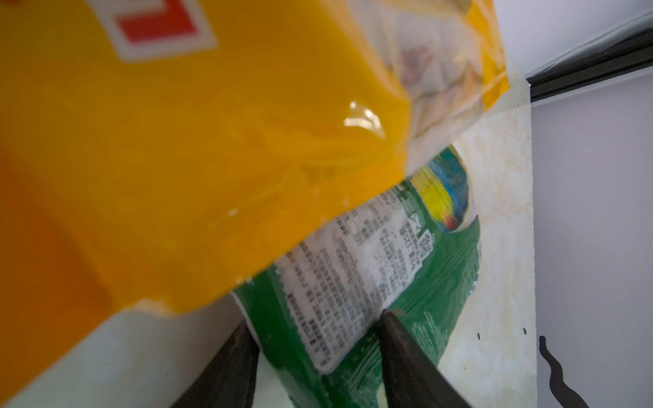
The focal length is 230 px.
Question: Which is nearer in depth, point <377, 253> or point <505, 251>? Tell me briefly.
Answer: Point <377, 253> sits closer.

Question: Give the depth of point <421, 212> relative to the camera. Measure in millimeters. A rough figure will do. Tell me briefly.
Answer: 106 millimeters, roughly.

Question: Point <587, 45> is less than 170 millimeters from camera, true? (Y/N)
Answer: N

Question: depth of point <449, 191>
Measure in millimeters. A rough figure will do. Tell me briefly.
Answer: Somewhere near 119 millimeters.

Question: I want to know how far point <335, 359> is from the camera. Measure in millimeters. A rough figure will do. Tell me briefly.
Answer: Point <335, 359> sits about 83 millimeters away.

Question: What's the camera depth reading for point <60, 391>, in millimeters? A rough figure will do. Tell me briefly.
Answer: It's roughly 66 millimeters from the lens.

